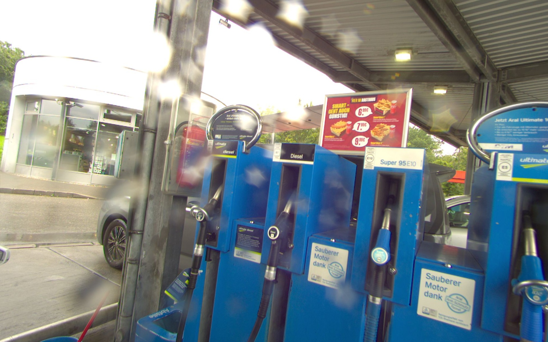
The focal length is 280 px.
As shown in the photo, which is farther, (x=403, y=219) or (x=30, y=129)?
(x=30, y=129)

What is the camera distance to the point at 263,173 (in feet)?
5.13

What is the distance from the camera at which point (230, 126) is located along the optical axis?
1.39 metres

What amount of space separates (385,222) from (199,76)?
1.77 m

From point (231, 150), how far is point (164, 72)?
97 centimetres

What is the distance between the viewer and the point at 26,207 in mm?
7150

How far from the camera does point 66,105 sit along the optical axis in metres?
12.8

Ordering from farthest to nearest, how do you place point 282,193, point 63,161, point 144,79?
point 63,161, point 144,79, point 282,193

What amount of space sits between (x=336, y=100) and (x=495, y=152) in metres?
7.94

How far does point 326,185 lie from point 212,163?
69 cm

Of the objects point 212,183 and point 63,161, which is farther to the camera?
point 63,161

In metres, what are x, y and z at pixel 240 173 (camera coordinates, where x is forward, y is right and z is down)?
(1.36, -0.17, -0.02)

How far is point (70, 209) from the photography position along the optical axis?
759 centimetres

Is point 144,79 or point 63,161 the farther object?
point 63,161

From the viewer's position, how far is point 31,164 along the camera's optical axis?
13123 millimetres

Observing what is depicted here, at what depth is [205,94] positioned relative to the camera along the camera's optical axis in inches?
77.0

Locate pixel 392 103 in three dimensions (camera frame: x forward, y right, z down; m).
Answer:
(1.21, 0.50, -0.31)

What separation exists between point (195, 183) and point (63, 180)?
1440 centimetres

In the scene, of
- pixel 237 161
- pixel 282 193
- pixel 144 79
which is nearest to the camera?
pixel 237 161

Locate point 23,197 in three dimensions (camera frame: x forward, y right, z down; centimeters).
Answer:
(834, -745, 54)

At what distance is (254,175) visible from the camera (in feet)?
4.60

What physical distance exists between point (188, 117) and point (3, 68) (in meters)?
43.5

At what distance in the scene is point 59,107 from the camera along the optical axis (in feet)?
49.2
